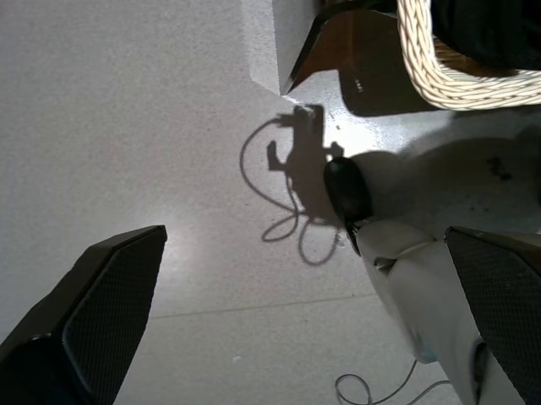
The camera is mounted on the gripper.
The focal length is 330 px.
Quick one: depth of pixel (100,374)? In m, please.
about 0.072 m
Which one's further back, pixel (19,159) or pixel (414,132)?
pixel (19,159)
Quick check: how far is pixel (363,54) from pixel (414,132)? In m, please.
about 0.148 m
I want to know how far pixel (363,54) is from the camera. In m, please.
about 0.513 m
